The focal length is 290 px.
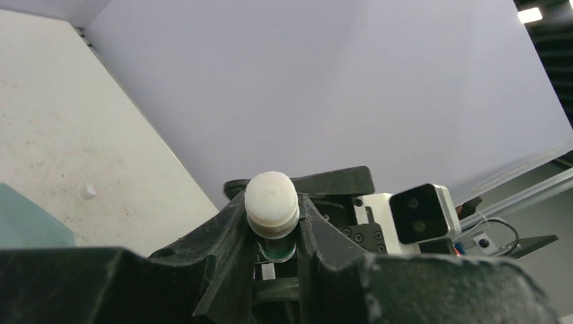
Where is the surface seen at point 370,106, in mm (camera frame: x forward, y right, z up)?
(803, 236, 163)

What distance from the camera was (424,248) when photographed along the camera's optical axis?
0.218 m

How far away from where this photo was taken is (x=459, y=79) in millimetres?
763

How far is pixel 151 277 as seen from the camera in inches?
1.70

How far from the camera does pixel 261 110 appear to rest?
81.9cm

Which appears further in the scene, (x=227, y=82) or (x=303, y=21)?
(x=227, y=82)

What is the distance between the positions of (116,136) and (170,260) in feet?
2.328

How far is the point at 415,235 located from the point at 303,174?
0.647 meters

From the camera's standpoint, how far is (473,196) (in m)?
0.846

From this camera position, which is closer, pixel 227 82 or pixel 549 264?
pixel 227 82

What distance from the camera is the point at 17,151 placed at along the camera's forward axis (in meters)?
0.470

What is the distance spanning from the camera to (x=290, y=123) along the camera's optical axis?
82.6cm

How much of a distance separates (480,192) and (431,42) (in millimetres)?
447

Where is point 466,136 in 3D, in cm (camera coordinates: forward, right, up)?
(80.9, 50.7, 8.3)

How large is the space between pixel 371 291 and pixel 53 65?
2.679 feet

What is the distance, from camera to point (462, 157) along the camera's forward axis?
83.0 centimetres

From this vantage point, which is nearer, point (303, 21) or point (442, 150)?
point (303, 21)
